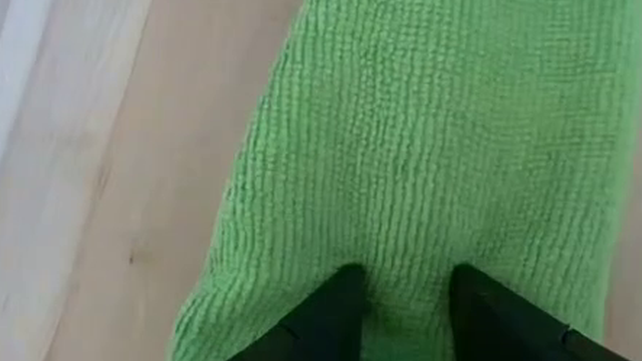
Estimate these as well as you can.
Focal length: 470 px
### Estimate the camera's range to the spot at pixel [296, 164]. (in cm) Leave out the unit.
10.4

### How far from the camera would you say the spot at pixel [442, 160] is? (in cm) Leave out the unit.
10.3

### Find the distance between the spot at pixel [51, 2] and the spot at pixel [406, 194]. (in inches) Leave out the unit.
4.7

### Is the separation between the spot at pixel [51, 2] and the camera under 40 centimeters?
yes

